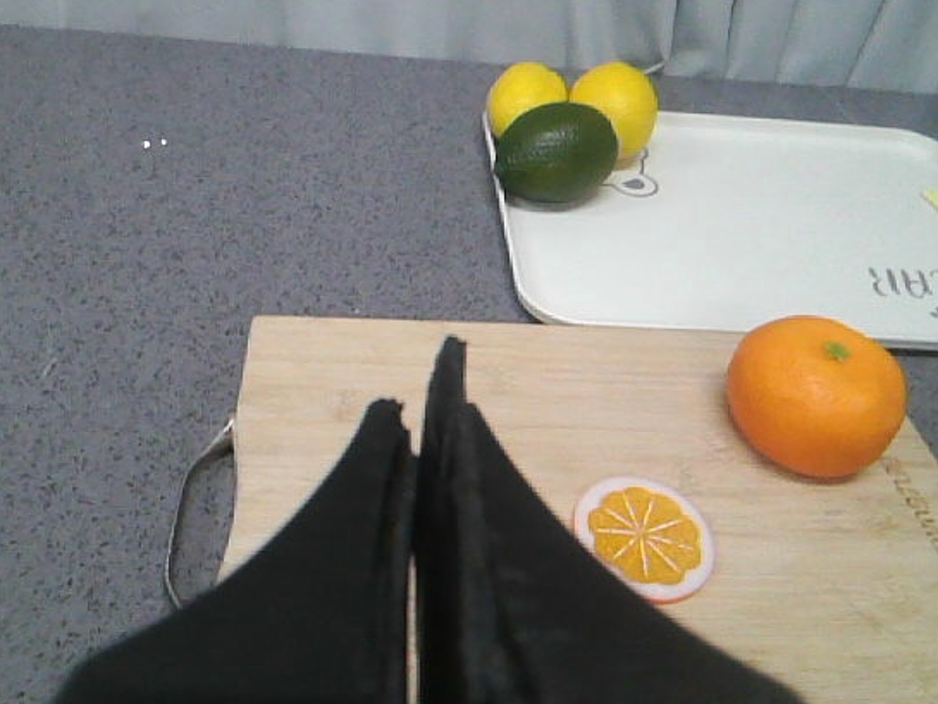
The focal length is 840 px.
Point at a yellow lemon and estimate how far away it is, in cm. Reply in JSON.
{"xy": [527, 85], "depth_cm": 59.4}
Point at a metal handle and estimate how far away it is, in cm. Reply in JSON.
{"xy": [221, 444], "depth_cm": 37.5}
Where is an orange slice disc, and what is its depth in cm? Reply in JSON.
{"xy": [634, 522], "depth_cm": 35.3}
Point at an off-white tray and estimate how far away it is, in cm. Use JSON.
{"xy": [746, 222], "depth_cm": 57.6}
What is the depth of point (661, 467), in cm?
38.3
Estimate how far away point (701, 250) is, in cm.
54.4
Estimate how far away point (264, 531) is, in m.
0.33
